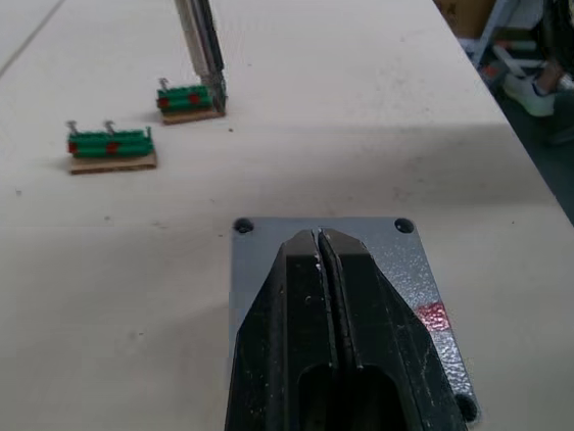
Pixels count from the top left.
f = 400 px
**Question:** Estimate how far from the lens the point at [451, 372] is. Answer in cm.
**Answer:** 11.6 centimetres.

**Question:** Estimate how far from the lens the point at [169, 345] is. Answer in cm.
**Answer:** 17.1 centimetres.

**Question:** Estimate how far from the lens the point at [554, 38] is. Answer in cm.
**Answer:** 26.3 centimetres.

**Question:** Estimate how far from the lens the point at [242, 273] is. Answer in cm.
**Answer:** 13.7 centimetres.

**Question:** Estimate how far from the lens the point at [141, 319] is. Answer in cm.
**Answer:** 17.7 centimetres.

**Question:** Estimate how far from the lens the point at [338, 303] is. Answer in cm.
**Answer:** 6.8 centimetres.

